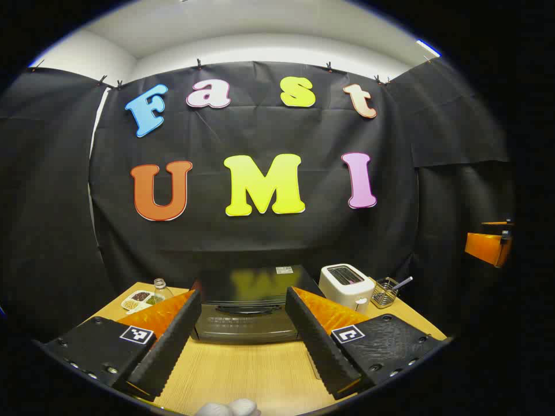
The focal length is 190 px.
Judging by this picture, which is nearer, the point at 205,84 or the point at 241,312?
the point at 241,312

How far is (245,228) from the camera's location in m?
0.75

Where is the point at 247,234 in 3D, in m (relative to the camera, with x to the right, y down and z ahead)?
(-0.121, 0.123, 0.746)

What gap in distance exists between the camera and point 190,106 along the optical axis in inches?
28.33

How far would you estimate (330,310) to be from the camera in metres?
0.10

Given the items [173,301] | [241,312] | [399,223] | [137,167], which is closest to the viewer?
[173,301]

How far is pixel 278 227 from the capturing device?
2.527 ft

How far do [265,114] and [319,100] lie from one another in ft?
1.14

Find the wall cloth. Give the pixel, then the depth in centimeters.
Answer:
(248,242), 74.2 centimeters

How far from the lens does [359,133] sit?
2.771 ft

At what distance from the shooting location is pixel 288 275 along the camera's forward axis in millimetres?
477

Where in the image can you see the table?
(248, 370)

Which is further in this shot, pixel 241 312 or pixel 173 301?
pixel 241 312

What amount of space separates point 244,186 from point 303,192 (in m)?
0.26

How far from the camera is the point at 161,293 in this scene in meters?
0.35

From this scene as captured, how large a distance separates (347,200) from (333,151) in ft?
0.91

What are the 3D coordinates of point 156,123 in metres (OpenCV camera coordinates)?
(-0.570, -0.491, 0.678)

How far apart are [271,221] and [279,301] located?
45.4cm

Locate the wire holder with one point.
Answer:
(385,293)

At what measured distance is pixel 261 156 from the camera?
783 millimetres

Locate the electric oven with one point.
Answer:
(248, 315)
